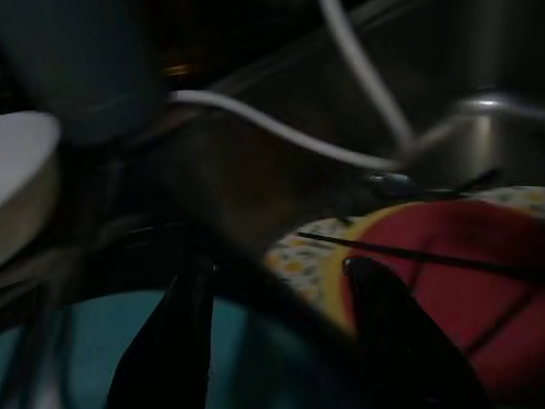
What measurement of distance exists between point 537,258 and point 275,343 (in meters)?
0.347

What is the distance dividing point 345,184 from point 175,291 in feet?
1.543

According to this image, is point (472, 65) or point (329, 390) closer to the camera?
point (329, 390)

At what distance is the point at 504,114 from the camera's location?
57.6 cm

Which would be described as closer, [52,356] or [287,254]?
[52,356]

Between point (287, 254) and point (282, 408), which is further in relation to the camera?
point (287, 254)

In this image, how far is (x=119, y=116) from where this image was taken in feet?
1.151

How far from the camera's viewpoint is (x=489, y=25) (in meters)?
0.535

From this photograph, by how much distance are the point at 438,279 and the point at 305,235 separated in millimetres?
150

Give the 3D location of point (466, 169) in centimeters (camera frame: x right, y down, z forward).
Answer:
(23.6, -4.3, 55.2)

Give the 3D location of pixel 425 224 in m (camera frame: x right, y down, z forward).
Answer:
(0.156, 0.021, 0.465)

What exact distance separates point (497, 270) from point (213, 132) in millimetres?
290

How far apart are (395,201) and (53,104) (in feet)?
1.254

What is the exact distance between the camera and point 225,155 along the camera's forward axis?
42.3 centimetres

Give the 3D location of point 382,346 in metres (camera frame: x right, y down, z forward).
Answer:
(0.020, 0.026, 0.083)

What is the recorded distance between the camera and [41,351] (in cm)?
19.3

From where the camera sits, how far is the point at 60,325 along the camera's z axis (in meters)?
0.202

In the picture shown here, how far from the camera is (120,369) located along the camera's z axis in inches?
2.90

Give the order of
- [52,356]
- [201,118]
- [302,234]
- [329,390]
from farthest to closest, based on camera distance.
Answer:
[302,234] > [201,118] > [52,356] > [329,390]

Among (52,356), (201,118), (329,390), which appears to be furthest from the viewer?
(201,118)

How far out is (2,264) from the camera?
0.844ft

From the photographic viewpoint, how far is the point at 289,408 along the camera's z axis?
152mm

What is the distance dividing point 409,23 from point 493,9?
0.355 feet
